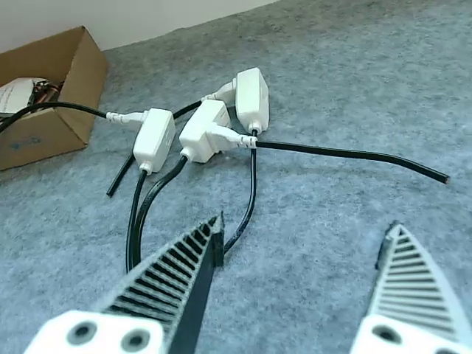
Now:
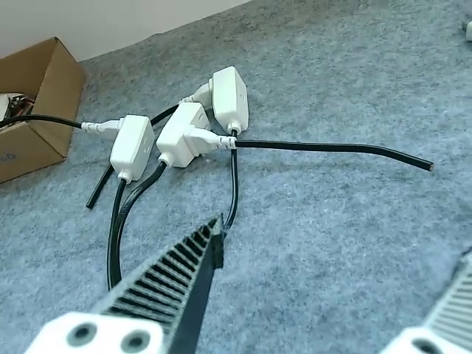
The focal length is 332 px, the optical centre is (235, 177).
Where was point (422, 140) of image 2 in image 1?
[440, 153]
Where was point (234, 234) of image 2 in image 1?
[250, 231]
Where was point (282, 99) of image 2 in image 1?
[303, 103]
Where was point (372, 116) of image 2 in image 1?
[391, 126]
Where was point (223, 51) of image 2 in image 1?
[246, 51]
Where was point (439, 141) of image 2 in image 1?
[455, 155]
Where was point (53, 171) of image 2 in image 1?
[75, 157]
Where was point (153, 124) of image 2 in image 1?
[175, 118]
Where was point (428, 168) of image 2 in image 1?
[444, 181]
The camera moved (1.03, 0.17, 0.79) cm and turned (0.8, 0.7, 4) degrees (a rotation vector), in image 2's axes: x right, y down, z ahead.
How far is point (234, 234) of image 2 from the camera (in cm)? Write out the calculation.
Match in image 1: (250, 231)
Lens distortion: small
Corrected for the turn = (250, 231) rotated by (-0.8, -0.7, -4) degrees = (250, 235)
Parallax in x = 250 - 234 = 16 px
Pixels from centre = 250 - 235 = 15 px
Depth = (focal length * move right - pixels from centre * move ahead) / parallax = (332 * 1.03 - 15 * 0.79) / 16 = (341.96 - 11.85) / 16 = 330.11 / 16 = 20.6 cm
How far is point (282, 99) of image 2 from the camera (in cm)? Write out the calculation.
Match in image 1: (303, 103)
Lens distortion: small
Corrected for the turn = (303, 103) rotated by (-0.8, -0.7, -4) degrees = (293, 104)
Parallax in x = 293 - 282 = 11 px
Pixels from centre = 293 - 235 = 58 px
Depth = (focal length * move right - pixels from centre * move ahead) / parallax = (332 * 1.03 - 58 * 0.79) / 11 = (341.96 - 45.82) / 11 = 296.14 / 11 = 26.9 cm
